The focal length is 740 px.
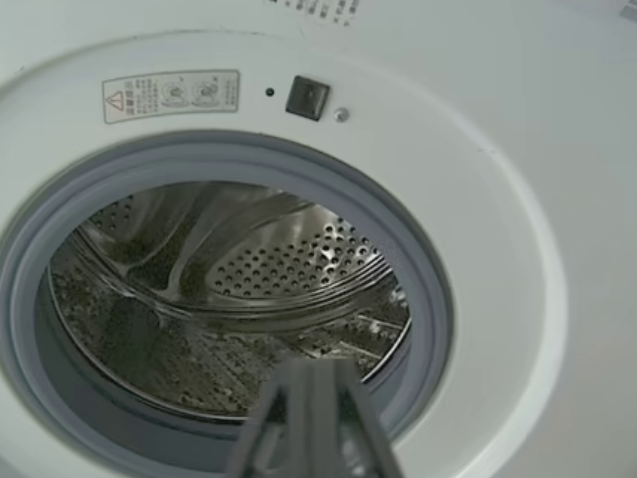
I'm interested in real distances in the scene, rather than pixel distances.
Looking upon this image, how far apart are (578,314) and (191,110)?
0.958 ft

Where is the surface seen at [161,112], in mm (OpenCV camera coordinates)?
(-94, -74, 447)

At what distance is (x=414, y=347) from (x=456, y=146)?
0.159 metres

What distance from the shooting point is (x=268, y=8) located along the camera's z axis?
39.9 cm

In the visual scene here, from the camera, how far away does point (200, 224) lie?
2.955ft

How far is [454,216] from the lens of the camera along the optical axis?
1.606 feet

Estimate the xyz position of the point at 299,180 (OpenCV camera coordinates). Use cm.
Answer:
(-1.3, -3.6, 47.2)

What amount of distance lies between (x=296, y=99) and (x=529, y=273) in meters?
0.200

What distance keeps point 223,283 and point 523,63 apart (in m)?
0.593

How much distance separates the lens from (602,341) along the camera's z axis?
0.524 metres

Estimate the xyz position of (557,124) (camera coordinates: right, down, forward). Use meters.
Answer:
(0.136, -0.065, 0.439)

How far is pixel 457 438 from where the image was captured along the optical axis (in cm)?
59.3

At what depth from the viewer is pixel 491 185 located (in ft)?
1.565

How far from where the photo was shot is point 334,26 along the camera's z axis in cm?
40.4

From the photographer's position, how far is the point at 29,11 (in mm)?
397

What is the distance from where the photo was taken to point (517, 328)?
1.758ft

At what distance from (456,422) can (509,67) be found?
11.43 inches

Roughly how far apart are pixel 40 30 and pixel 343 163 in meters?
0.186
